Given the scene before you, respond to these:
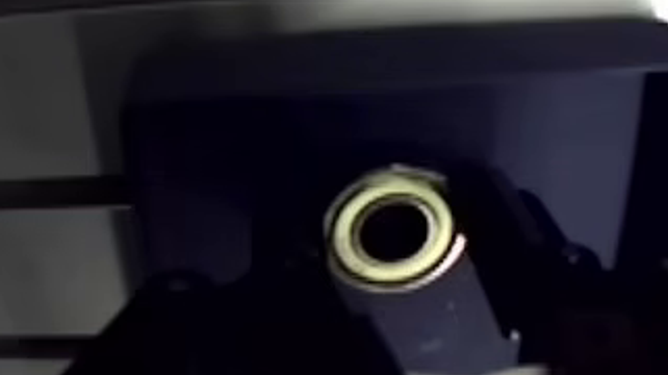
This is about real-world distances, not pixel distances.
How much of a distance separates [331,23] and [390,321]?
81mm

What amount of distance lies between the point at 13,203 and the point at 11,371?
58 mm

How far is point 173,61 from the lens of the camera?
0.161 meters

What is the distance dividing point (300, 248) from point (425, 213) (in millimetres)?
45

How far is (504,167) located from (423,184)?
2.3 centimetres

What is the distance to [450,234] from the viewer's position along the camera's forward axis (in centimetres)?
18.1

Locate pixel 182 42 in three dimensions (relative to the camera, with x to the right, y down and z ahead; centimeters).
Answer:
(-3.3, -3.1, 16.8)

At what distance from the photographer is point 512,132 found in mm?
183

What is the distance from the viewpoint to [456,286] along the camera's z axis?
8.02 inches

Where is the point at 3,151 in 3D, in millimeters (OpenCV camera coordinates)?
(-77, -8, 176)

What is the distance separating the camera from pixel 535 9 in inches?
6.85

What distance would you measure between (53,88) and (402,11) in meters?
0.080

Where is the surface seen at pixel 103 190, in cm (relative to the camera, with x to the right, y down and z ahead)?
(-5.6, 0.1, 19.1)

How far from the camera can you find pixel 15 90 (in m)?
0.169

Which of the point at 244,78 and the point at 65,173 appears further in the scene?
the point at 65,173

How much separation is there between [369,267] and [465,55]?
54mm

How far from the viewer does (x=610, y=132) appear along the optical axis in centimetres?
18.6

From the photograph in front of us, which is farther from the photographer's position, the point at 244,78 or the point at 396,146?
the point at 396,146

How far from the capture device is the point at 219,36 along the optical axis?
0.553 ft

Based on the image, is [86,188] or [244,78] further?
[86,188]

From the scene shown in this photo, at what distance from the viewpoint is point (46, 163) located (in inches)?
7.06
